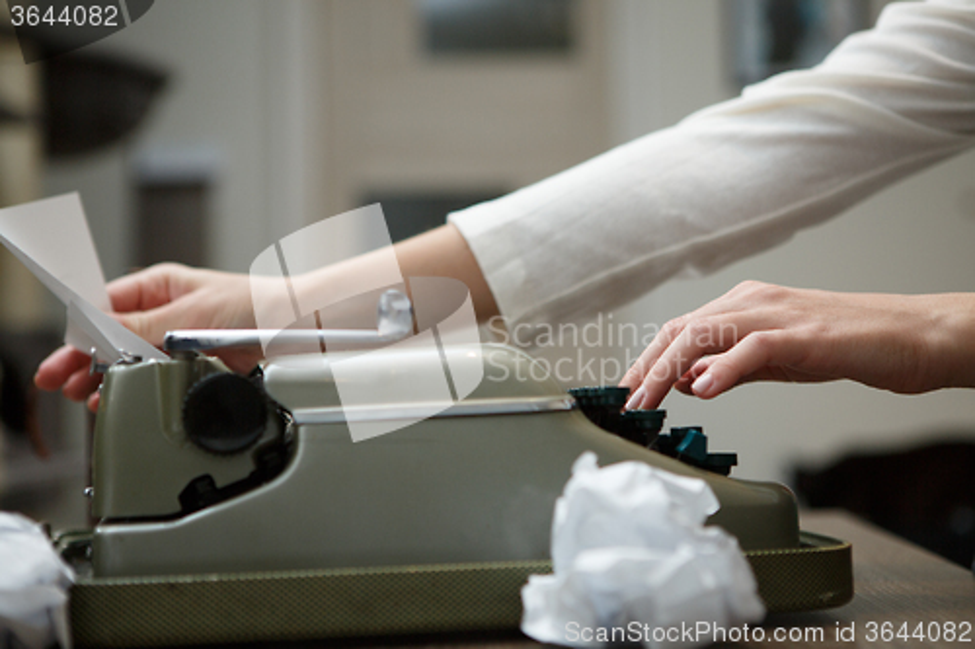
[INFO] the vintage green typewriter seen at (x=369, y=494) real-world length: 32 cm
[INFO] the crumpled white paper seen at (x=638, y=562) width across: 8 cm
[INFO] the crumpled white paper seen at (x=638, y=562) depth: 42 cm
